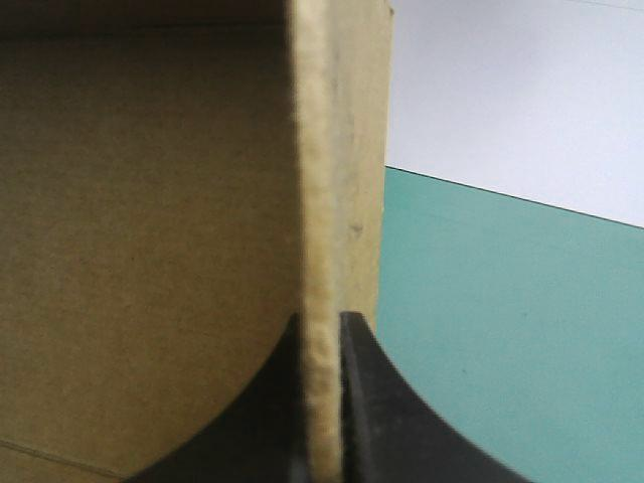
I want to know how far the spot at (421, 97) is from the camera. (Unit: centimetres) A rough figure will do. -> 64 cm.
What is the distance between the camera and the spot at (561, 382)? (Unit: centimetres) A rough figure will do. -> Its depth is about 46 cm.
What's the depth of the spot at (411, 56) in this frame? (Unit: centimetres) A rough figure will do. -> I'd estimate 66 cm.
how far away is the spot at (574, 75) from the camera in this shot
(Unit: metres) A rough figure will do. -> About 0.61 m from the camera.
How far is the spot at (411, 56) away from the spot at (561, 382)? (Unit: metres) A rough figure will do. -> ~0.43 m
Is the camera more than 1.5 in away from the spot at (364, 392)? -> Yes.
